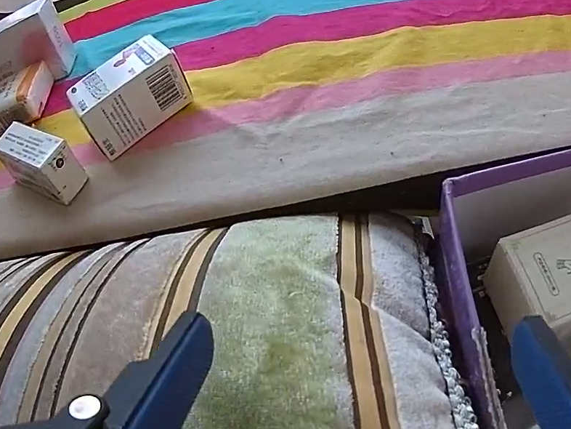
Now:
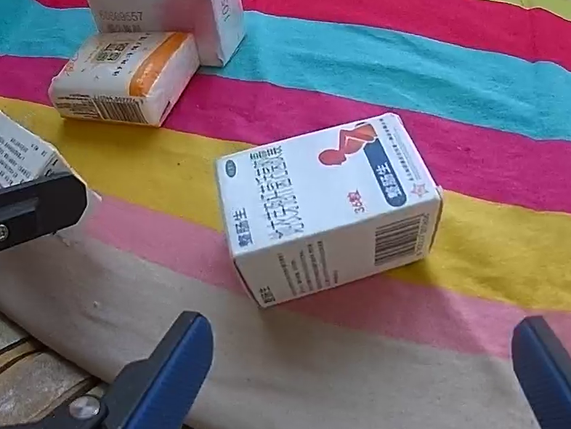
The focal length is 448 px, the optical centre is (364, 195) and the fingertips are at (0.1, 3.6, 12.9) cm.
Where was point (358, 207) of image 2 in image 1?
[132, 72]
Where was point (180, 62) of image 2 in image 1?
[41, 77]
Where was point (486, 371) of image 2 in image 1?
[236, 133]
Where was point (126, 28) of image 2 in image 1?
[4, 76]
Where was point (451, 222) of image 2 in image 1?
[203, 80]
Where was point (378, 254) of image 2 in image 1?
[158, 100]
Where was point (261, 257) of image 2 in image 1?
[94, 114]
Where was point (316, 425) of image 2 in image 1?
[148, 196]
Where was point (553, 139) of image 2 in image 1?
[265, 20]
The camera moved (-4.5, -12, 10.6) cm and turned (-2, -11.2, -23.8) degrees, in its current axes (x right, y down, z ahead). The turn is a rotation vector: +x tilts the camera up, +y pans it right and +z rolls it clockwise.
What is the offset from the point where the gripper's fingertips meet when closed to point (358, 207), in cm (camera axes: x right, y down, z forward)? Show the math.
Same point in image 1: (132, 72)
Lens distortion: too large to triangulate
Depth by eye ≈ 13.4 cm
Right of the camera = (x − centre x) × depth / focal length = (358 − 364) × 13.4 / 448 = -0.2 cm
Down from the camera = (y − centre y) × depth / focal length = (207 − 195) × 13.4 / 448 = 0.4 cm
Offset = (right, down, depth) − fingertips = (-0.2, 0.4, 13.4) − (0.1, 3.6, 12.9) = (-0.3, -3.2, 0.5) cm
If I closed now, would that point be between the fingertips? no
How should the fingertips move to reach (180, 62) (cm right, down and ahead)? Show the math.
Same point in image 1: (41, 77)
Lens distortion: too large to triangulate
Depth by eye ≈ 20.8 cm
Right of the camera ≈ -9.4 cm
Down from the camera ≈ -6.8 cm
Offset = (right, down, depth) − fingertips = (-9.4, -6.8, 20.8) − (0.1, 3.6, 12.9) = (-9.5, -10.4, 7.9) cm
If I closed now, would that point be between the fingertips? no
